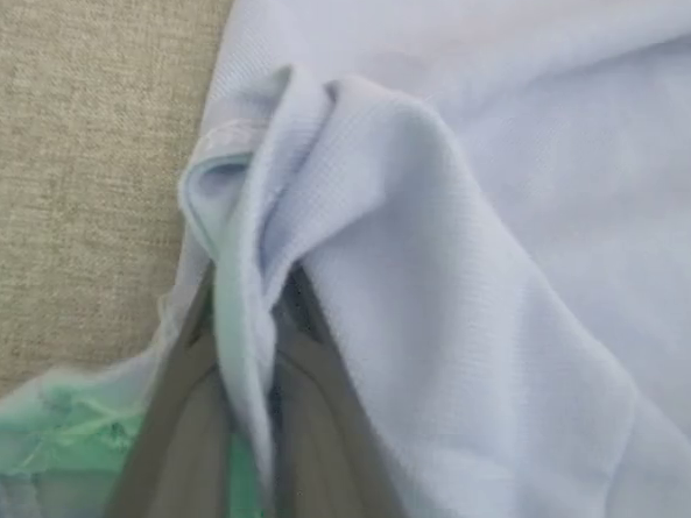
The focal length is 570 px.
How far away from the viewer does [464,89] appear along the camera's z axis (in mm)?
141

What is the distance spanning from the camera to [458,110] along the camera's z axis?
0.14 m

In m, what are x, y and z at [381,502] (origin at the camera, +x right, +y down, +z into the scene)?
(0.003, 0.025, 0.062)

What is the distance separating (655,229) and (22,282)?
0.483 ft

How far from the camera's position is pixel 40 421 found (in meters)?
0.09

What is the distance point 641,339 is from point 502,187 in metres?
0.05

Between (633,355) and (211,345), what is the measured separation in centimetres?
10.4

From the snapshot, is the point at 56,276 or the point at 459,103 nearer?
the point at 56,276

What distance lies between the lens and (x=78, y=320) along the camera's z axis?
4.15 inches

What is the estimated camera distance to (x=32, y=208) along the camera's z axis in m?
0.11

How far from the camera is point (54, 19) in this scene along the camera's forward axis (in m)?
0.12

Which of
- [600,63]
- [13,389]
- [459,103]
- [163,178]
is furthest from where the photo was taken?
[600,63]

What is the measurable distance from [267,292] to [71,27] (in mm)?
89

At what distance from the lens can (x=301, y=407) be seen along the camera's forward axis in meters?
0.07

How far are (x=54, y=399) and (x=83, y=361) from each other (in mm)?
14

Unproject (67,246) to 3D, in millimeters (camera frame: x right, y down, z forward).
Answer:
(-57, -2, 108)

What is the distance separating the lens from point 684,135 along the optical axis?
170mm

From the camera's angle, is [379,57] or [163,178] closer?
[163,178]

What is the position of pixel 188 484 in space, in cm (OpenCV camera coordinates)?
(-1.7, 2.5, 6.3)

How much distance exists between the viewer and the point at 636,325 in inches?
5.68

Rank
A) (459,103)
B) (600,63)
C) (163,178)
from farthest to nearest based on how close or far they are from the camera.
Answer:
1. (600,63)
2. (459,103)
3. (163,178)
